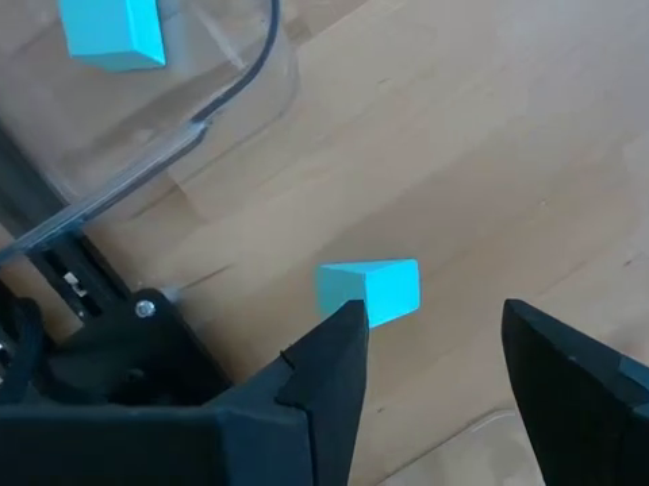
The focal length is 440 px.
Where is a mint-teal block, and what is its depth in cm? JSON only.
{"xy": [377, 282], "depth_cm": 22.4}
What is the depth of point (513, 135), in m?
0.241
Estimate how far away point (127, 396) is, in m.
0.222
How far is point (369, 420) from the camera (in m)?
0.263
